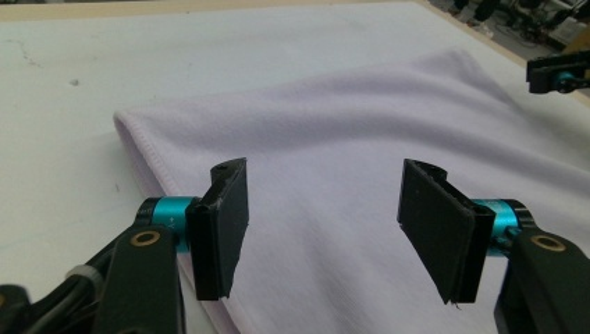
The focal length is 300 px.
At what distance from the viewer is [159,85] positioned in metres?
0.229

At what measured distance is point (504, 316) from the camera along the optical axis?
0.222 ft

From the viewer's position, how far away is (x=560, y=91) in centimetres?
29.0

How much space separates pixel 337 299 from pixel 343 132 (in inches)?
5.03

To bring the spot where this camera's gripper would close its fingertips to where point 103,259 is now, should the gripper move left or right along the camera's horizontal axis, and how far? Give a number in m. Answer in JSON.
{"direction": "left", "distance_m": 0.053}

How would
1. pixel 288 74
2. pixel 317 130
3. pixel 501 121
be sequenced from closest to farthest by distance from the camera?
1. pixel 317 130
2. pixel 288 74
3. pixel 501 121

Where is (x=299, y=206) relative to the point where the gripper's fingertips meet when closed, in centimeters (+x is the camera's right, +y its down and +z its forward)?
(-0.7, 1.7, 7.2)

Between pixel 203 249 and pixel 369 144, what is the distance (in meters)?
0.189

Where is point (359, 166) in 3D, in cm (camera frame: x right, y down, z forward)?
(4.7, -0.1, 22.0)

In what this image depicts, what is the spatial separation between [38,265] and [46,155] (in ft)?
0.222

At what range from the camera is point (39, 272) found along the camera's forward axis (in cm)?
13.2

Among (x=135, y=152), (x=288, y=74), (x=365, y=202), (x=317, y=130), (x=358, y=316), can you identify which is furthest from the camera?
(x=288, y=74)

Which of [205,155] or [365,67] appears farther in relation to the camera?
[365,67]

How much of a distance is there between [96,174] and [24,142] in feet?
0.156

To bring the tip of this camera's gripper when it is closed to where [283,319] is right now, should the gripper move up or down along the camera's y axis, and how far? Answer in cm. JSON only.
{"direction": "down", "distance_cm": 6.4}

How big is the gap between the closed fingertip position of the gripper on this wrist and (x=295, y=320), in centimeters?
7.2

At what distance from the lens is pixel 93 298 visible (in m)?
0.061

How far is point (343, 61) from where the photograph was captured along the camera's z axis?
1.037 ft

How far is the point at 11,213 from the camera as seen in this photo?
5.71 inches

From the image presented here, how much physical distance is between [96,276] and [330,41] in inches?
13.15

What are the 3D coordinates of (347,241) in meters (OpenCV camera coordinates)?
(0.030, 0.043, 0.177)

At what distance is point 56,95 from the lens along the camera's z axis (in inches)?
7.89

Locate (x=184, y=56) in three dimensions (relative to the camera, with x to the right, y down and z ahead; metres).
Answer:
(-0.096, -0.096, 0.261)

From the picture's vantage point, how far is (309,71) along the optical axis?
289 millimetres

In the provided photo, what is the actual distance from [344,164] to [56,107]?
19.5 centimetres

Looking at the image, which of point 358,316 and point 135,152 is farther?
point 135,152

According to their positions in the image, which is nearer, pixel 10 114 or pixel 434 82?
pixel 10 114
